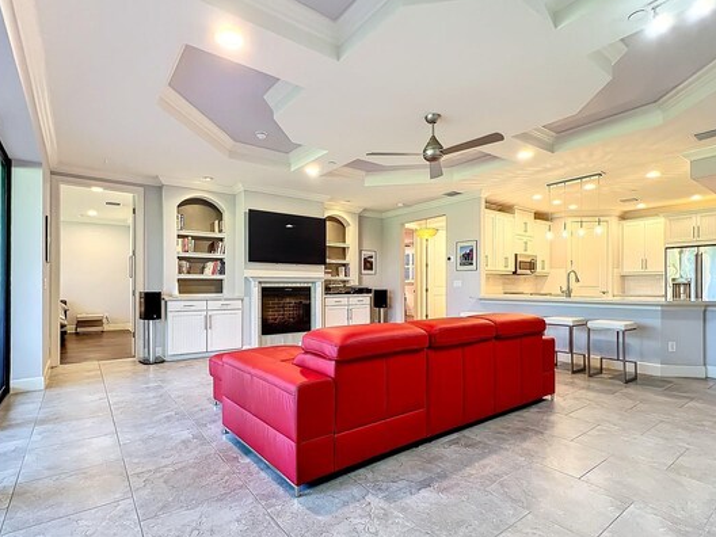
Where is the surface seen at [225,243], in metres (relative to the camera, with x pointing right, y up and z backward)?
(-2.10, 0.39, -6.34)

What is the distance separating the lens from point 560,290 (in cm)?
815

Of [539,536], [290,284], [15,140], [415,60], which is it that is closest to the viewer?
[539,536]

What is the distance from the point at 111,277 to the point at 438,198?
7683mm

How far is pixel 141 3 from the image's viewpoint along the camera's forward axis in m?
2.15

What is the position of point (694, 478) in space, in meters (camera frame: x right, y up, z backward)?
(1.86, -1.16, -2.23)

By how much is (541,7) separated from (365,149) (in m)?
2.51

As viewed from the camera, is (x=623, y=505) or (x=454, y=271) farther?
(x=454, y=271)

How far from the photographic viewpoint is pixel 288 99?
3399mm

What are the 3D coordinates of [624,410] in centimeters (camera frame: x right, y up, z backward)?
(225, -120, -341)

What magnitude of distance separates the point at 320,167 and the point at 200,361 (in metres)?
3.12

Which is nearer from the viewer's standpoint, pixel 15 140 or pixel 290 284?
pixel 15 140

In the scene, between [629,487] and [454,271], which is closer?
[629,487]

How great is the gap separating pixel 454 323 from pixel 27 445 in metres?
3.01

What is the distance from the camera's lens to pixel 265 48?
253 cm

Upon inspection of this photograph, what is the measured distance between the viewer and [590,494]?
6.68 ft

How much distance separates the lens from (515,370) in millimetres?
3251

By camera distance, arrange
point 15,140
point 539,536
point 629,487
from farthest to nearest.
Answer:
point 15,140
point 629,487
point 539,536

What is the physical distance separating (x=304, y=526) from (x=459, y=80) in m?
2.93

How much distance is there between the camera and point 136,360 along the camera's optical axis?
5568mm

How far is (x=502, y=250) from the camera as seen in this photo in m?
7.23

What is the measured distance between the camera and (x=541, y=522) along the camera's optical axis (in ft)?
5.86

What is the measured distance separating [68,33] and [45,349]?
3.32 meters
